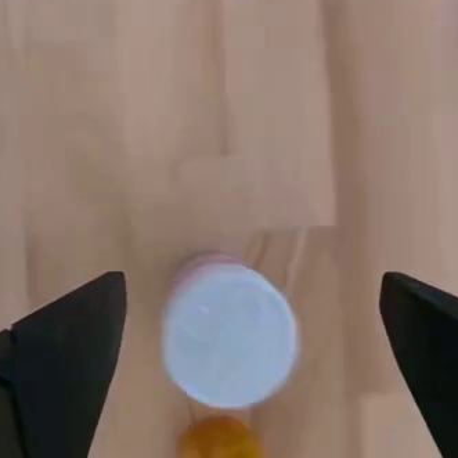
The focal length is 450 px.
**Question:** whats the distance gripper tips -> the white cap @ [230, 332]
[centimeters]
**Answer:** around 2.1 centimetres

